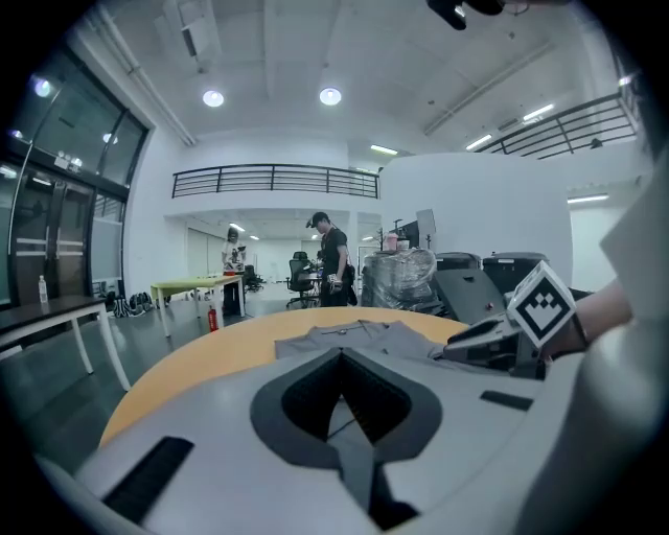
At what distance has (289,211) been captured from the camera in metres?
4.068

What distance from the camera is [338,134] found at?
4072 millimetres

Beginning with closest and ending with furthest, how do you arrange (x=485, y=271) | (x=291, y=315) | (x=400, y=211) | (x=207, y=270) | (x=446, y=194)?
(x=291, y=315) < (x=485, y=271) < (x=446, y=194) < (x=400, y=211) < (x=207, y=270)

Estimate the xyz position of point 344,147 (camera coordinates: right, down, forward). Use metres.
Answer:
(0.194, -3.826, 4.234)

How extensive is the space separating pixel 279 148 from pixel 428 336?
210.47 inches

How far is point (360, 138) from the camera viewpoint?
4.222 meters

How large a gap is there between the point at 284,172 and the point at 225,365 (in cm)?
467.1

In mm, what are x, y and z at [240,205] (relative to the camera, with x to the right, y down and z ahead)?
(-2467, -1640, 3487)

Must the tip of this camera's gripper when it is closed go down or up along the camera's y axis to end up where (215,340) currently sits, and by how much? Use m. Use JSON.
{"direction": "down", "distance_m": 0.167}

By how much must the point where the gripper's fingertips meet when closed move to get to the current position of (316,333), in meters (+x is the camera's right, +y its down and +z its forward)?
(-0.079, 0.153, 0.375)

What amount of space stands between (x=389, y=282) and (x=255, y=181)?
4.340m

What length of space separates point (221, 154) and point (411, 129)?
6.571 metres

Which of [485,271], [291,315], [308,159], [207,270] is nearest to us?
[291,315]

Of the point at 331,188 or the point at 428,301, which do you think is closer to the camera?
the point at 428,301

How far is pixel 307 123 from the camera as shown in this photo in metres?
3.840

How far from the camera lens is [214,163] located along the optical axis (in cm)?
330.1

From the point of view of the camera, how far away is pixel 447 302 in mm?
653

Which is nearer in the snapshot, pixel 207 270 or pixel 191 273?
pixel 191 273

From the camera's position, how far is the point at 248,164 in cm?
348.7

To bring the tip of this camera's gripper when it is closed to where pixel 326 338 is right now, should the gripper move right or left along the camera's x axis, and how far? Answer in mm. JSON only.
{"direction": "left", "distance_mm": 44}

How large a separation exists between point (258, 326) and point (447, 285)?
0.885m

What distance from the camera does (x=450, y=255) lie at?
5.065ft

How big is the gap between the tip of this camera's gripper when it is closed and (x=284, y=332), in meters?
0.469

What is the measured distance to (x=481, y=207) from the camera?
1.653 m

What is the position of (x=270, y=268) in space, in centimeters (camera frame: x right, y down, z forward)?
(-330.1, -8.5, 733.3)

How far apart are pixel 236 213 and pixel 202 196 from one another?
3.471 feet

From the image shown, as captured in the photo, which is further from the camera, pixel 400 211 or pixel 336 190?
pixel 336 190
